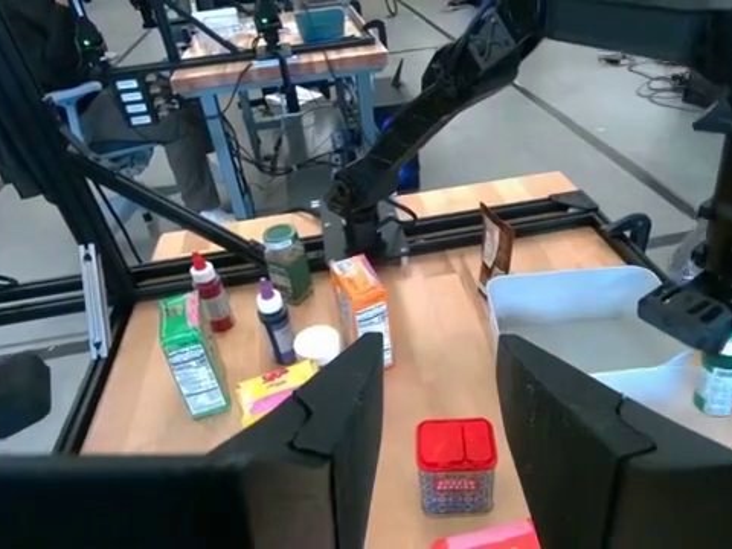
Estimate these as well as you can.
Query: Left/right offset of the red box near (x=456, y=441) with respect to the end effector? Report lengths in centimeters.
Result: 3.7 cm right.
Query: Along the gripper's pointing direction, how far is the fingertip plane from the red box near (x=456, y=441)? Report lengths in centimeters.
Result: 24.2 cm.
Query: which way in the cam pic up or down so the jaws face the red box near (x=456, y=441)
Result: Down.
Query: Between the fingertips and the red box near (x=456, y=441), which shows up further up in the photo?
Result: The fingertips.
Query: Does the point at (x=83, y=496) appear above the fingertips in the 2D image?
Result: No.
